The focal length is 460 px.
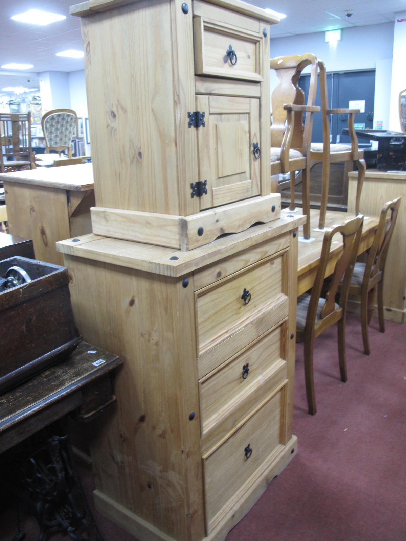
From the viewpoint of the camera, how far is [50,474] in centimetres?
123

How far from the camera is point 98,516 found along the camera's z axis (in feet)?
4.90

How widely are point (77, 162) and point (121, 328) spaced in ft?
6.09

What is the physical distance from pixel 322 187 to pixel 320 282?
0.74m

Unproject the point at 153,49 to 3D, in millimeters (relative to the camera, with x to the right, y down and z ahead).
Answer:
(-111, -498, 1024)

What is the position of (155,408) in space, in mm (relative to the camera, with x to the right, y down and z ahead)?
(-125, 361, 1189)

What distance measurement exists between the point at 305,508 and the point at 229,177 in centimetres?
113

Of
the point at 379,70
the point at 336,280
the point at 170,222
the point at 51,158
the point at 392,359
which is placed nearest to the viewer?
the point at 170,222

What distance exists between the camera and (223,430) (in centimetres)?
132

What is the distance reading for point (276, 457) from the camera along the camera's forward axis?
1.65 metres

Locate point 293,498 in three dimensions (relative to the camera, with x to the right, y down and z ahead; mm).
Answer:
(315, 790, 1576)

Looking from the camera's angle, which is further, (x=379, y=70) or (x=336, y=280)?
(x=379, y=70)

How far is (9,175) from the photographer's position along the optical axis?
1.66 m

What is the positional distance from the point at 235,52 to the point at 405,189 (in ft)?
6.36

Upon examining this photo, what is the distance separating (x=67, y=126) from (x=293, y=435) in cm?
636

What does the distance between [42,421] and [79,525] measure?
54cm

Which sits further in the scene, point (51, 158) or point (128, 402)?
point (51, 158)

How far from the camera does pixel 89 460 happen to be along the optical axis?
1693 millimetres

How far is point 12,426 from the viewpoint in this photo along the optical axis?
0.95 m

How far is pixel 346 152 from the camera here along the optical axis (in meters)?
2.61

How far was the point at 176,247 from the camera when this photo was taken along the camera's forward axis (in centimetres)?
111

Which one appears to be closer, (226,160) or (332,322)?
(226,160)

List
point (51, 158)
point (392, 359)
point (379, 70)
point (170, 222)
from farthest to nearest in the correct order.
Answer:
point (379, 70) → point (51, 158) → point (392, 359) → point (170, 222)
